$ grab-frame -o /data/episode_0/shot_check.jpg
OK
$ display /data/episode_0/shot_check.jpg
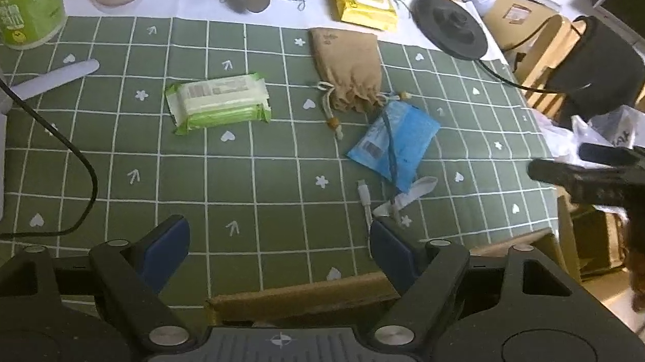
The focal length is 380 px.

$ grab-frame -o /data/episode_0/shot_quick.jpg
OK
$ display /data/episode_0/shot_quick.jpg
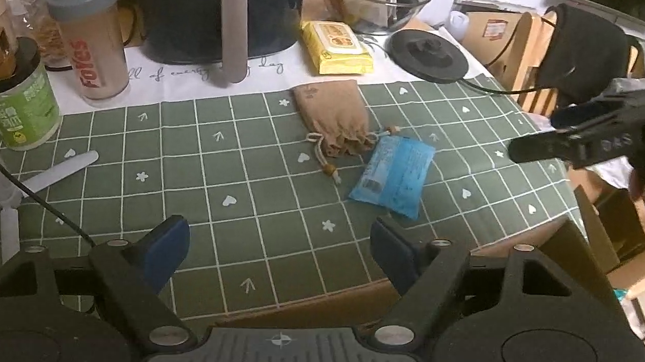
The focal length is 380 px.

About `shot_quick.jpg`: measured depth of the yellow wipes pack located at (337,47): 56.5cm
